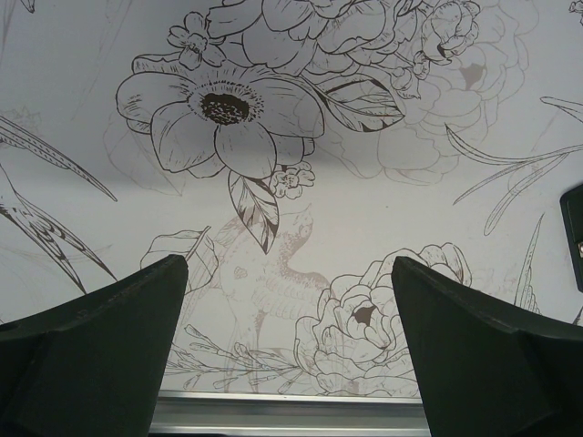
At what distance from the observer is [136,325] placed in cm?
10.6

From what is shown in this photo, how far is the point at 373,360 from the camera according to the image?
25.2 centimetres

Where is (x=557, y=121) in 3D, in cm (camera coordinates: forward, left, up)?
(20.2, -15.2, 5.6)

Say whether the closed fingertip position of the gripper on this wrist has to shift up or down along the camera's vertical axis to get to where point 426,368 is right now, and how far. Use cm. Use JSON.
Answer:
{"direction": "down", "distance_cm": 2.9}

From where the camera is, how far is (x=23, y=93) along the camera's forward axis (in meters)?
0.16

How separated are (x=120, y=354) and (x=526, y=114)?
0.742ft

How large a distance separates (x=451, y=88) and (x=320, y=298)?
5.57 inches

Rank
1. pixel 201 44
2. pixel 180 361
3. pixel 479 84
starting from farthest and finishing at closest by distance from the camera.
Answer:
pixel 180 361
pixel 479 84
pixel 201 44

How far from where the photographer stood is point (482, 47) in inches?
7.13

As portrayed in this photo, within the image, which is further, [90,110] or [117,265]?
[117,265]

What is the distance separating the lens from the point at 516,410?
0.07 metres

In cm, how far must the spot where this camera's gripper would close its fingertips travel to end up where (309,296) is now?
8.2

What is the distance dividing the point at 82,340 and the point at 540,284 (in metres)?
0.28

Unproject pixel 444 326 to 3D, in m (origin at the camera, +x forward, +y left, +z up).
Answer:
(0.098, -0.042, -0.029)

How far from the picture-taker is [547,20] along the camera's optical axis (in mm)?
180

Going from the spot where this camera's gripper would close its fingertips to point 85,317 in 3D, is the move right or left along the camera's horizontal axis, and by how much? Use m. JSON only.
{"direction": "left", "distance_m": 0.043}

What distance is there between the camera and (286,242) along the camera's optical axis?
20.8 cm

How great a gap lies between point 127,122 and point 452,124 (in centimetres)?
16.9

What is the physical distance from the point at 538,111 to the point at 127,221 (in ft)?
0.77

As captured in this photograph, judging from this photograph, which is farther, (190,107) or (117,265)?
(117,265)

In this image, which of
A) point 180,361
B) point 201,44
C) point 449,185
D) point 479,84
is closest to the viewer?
point 201,44

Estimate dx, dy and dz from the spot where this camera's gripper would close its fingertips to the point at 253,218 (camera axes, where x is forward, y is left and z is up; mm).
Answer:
(50, 15, 18)

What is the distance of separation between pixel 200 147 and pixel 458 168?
5.70 inches

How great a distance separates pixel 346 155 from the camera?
0.633 feet

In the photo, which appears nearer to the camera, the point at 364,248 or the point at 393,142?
the point at 393,142

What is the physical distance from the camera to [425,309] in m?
0.11

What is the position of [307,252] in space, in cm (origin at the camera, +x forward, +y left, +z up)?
(21.2, -0.9, -1.9)
